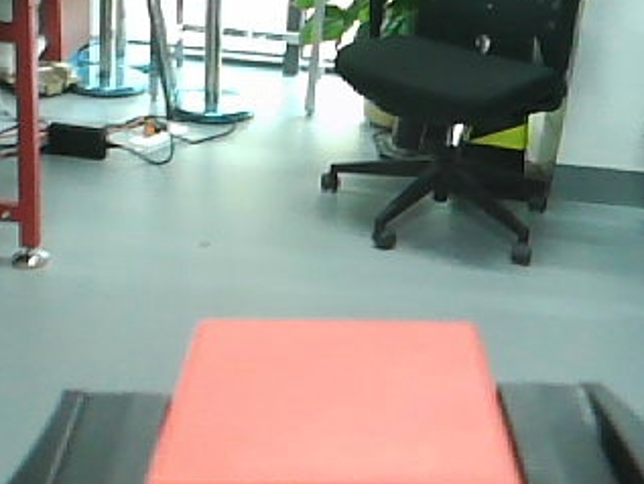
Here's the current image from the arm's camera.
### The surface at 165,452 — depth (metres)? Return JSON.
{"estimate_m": 0.09}

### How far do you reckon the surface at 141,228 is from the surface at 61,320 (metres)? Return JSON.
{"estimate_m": 0.51}

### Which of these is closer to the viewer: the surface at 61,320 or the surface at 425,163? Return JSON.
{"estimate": "surface at 61,320"}

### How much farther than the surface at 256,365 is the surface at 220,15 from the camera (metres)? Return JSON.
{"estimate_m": 3.31}

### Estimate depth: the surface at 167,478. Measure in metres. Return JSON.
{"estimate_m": 0.09}

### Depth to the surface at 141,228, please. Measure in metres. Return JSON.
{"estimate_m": 2.62}

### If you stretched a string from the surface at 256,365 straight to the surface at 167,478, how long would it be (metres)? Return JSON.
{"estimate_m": 0.02}

